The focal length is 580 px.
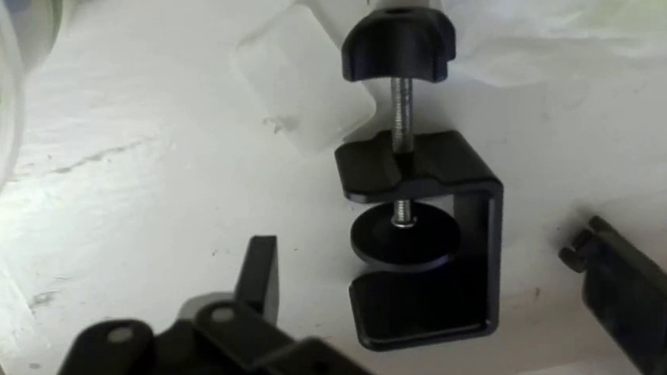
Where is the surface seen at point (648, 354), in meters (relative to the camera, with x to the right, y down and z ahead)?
(0.071, 0.038, 0.131)

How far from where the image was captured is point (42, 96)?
0.21 m

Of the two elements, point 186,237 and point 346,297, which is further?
point 346,297

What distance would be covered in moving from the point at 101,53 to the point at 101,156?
0.134ft

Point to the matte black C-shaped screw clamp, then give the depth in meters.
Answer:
(450, 161), 0.205 meters

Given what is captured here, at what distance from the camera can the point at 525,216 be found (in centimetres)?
25.3

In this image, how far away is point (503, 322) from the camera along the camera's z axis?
281mm

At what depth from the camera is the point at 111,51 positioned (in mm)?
205

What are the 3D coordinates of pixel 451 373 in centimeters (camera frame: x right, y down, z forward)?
(6.0, 9.4, 29.5)

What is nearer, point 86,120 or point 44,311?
point 86,120

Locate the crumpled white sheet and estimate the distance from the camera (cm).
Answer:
(559, 1), 20.8 cm

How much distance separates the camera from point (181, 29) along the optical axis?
8.00 inches

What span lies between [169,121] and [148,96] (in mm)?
12

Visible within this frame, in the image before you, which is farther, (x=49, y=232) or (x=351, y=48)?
(x=49, y=232)

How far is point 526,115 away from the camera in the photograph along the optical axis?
23.0 cm

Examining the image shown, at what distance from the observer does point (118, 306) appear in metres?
0.26

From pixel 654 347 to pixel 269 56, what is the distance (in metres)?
0.15

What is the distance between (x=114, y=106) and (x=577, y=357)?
0.824 ft

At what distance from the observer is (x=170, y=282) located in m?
0.25
